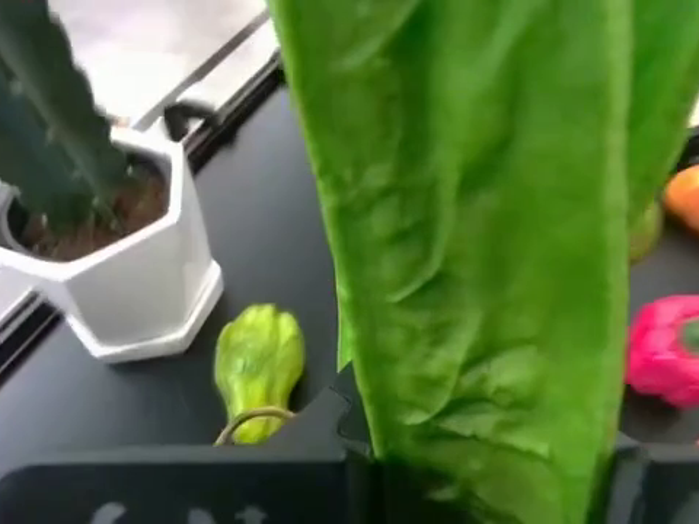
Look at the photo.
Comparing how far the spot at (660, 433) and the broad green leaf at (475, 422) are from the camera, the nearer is the broad green leaf at (475, 422).
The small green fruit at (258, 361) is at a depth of 33.8 cm.
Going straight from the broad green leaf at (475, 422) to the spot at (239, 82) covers 63.3 cm.
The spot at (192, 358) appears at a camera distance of 40.3 cm.
